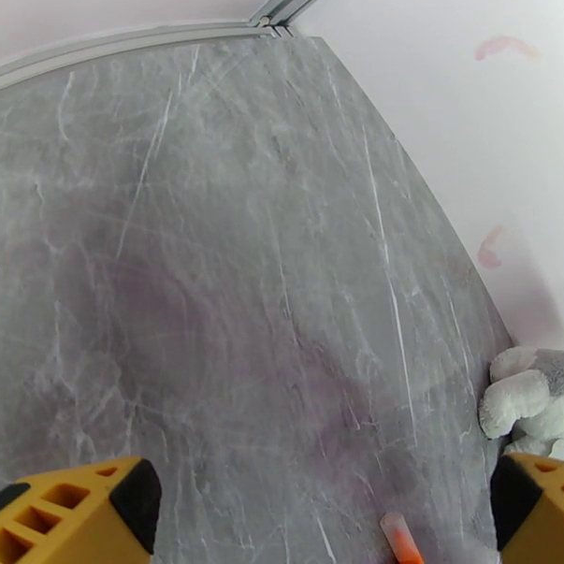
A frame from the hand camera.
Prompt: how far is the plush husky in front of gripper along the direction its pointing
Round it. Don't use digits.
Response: eight inches

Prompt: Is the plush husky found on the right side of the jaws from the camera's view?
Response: yes

